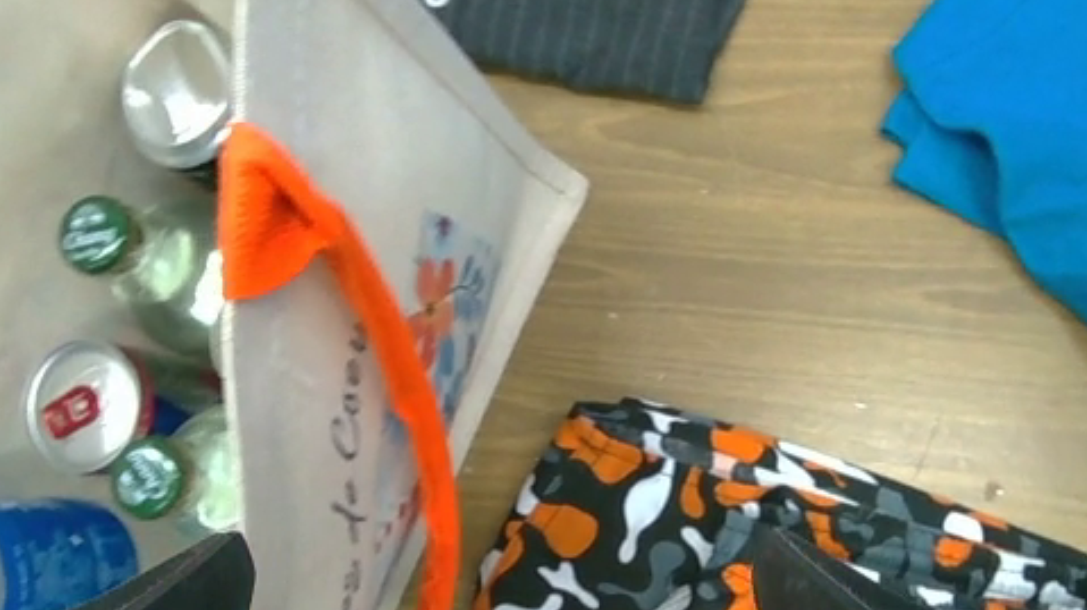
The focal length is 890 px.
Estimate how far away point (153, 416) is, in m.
0.34
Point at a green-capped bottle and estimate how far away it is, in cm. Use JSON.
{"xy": [180, 477], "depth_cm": 28.7}
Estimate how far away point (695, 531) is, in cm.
40.7
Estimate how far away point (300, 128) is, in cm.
21.4
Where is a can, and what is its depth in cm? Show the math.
Position in the image: (96, 397)
Edge pixels: (30, 437), (169, 360)
Size in the image = √((169 - 30)² + (437 - 360)²) = 159 px
Actual size ≈ 5.9 cm
Depth = focal length × actual size / size in the image = 890 × 5.9 / 159 = 33.0 cm
